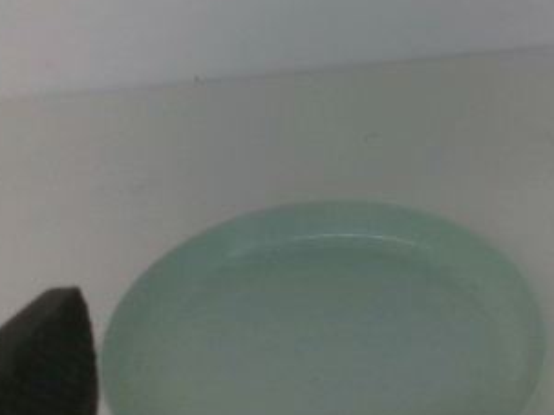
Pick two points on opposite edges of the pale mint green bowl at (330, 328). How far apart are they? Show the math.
Actual size ≈ 18.6 cm
Opposite edges: (108, 327), (540, 327)
Size in the image = 540 - 108 = 432 px
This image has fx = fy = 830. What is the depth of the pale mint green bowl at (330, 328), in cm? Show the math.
Depth = focal length · actual size / size in the image = 830 · 18.6 / 432 = 35.7 cm
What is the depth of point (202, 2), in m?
0.629
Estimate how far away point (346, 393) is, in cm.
33.9
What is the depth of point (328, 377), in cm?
34.9
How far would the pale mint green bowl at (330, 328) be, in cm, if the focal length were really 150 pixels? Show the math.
Depth = focal length · actual size / size in the image = 150 · 18.6 / 432 = 6.5 cm
